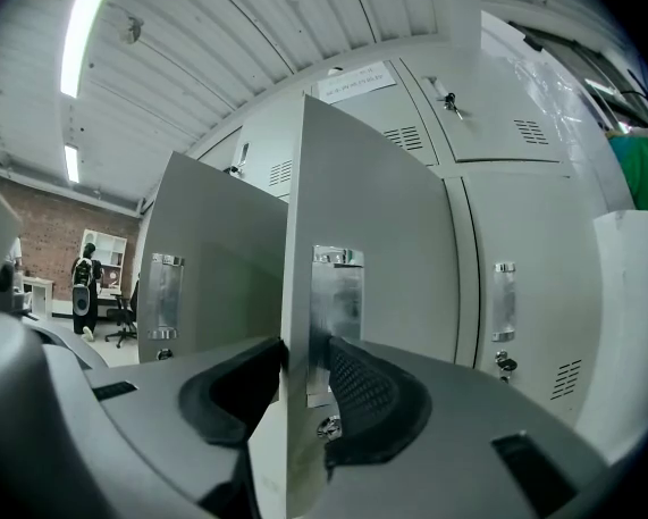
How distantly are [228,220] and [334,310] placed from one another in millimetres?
222

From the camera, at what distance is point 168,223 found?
0.539ft

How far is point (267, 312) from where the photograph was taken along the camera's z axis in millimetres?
292

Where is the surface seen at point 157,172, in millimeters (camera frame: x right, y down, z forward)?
(-2807, -1477, 1916)

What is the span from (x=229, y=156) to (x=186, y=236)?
6.935 feet

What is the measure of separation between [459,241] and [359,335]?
0.228 m

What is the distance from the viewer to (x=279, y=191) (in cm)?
38.8

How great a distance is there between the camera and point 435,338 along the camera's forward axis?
159 mm

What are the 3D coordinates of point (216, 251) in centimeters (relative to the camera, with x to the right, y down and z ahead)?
(-15.6, -1.1, 22.0)

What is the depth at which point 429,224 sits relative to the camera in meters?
0.166

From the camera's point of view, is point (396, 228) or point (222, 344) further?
point (222, 344)

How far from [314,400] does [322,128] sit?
208 millimetres

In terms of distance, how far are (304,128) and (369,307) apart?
0.146 metres

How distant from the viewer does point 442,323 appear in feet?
0.543

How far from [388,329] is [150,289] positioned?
10.08 inches

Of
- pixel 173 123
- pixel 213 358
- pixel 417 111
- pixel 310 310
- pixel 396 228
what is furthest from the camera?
pixel 173 123

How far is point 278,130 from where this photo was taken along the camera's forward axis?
434mm

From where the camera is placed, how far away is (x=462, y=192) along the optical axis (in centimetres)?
23.1

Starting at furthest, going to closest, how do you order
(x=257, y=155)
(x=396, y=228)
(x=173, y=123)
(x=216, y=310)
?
(x=173, y=123), (x=257, y=155), (x=216, y=310), (x=396, y=228)

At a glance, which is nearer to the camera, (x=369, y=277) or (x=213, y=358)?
(x=213, y=358)

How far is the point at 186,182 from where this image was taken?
18.2 centimetres

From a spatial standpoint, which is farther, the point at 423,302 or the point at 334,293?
the point at 423,302

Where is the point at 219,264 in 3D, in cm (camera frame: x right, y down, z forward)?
(-15.2, 0.8, 22.4)
